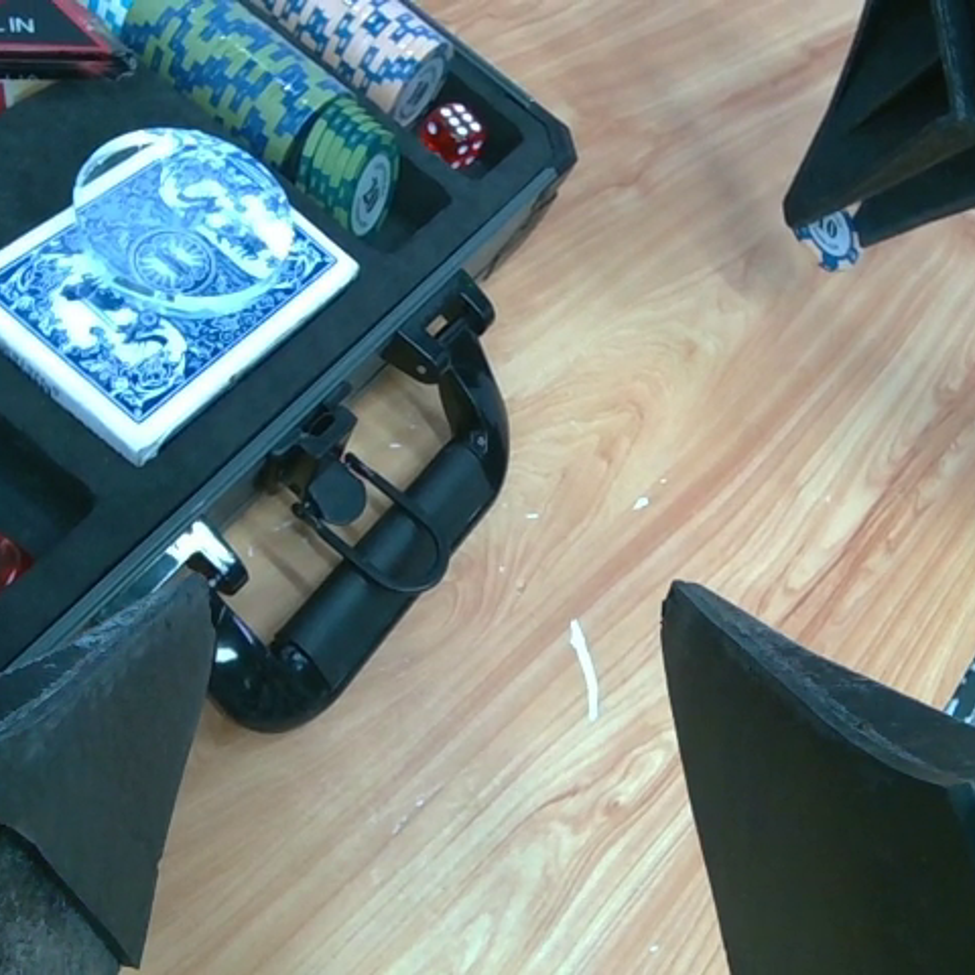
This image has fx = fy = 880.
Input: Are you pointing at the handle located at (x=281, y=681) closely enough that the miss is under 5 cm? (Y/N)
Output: N
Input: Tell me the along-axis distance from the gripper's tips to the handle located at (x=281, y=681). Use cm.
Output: 2.9 cm
